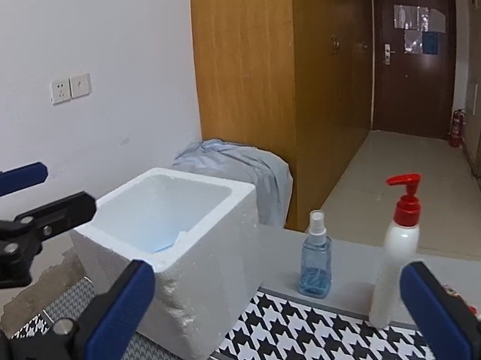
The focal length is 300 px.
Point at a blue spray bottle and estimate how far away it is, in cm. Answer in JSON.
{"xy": [316, 264], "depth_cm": 36.7}
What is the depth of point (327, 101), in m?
1.823
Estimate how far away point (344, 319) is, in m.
0.348
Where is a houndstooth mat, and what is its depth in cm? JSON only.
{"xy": [348, 351], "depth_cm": 30.2}
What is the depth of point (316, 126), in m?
1.682
